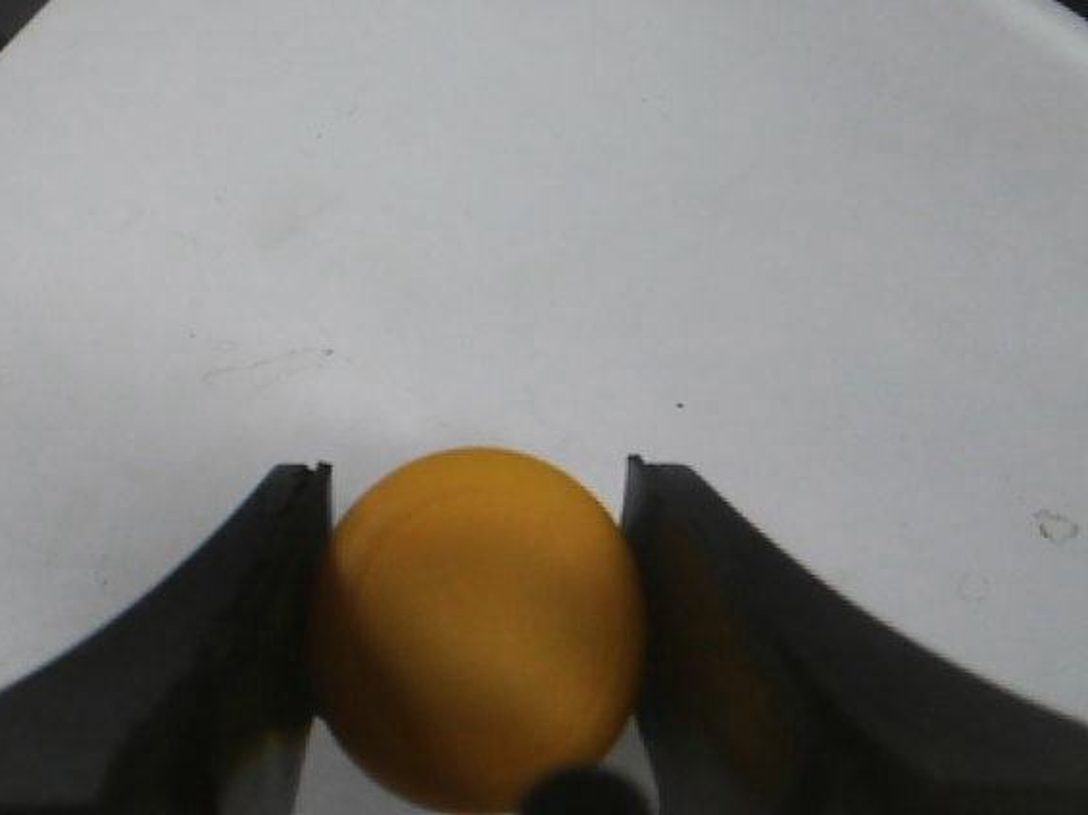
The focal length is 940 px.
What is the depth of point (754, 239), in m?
0.204
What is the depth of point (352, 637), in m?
0.102
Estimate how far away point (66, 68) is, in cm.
19.5
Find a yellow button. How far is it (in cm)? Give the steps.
Pixel: (479, 608)
Opposite edges: (312, 629), (642, 629)
Span in the image = 642 − 312 = 330 px
True span ≈ 3.7 cm
Depth = focal length × true span / span in the image = 940 × 3.7 / 330 = 10.5 cm
